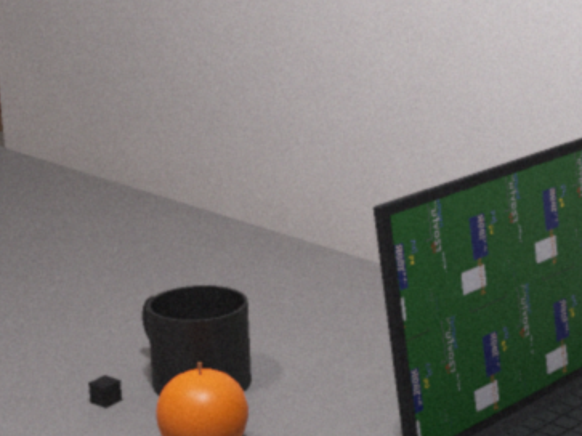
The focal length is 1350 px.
> Now find how far the block at pixel (105, 391) is from the spot at (528, 173).
1. 407 mm 2. 827 mm 3. 286 mm 4. 580 mm
1
> Would you say the block at pixel (105, 391) lies more than 2000 mm from where the camera is?
1. No 2. Yes
1
> Estimate the camera's range to the laptop at pixel (576, 369).
1. 1174 mm 2. 735 mm
1
> Which one is closer to the lens, the spot at (379, 326) or the mug at pixel (198, 337), in this image?
1. the mug at pixel (198, 337) 2. the spot at (379, 326)
1
> Which has the larger distance to the camera, the spot at (441, 399) or the spot at (258, 385)?
1. the spot at (258, 385) 2. the spot at (441, 399)
1
> Which is the far one, the spot at (199, 287) or the spot at (334, 258)?
1. the spot at (199, 287) 2. the spot at (334, 258)
2
